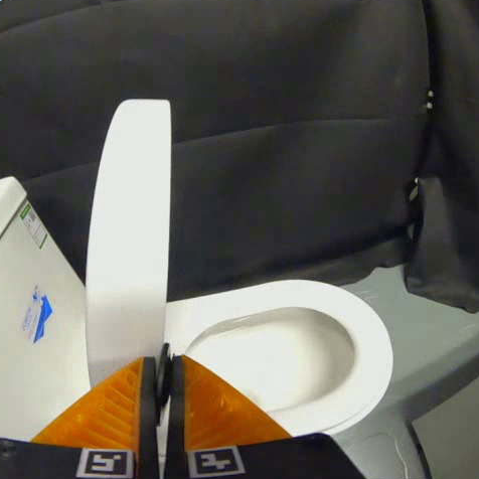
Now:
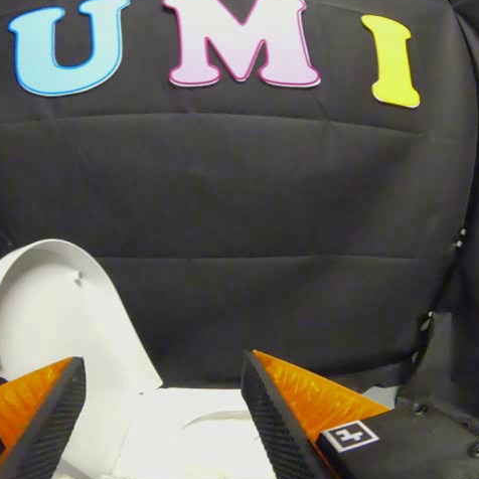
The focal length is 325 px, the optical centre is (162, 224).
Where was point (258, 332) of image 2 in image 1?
[239, 222]
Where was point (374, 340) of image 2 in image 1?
[364, 216]
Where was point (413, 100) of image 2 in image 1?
out of view
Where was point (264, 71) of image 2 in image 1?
out of view
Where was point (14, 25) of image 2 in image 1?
out of view
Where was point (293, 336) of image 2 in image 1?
[278, 221]
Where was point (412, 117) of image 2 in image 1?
out of view
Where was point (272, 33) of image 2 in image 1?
out of view
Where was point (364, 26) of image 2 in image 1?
out of view
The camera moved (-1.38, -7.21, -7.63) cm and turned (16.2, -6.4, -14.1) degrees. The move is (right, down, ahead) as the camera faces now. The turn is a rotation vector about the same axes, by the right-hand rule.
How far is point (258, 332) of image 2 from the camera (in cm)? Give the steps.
In image 1: (239, 222)
Lens distortion: too large to triangulate
Estimated depth ≈ 88.7 cm
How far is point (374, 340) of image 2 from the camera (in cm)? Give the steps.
In image 1: (364, 216)
Lens distortion: too large to triangulate
Estimated depth ≈ 87.1 cm
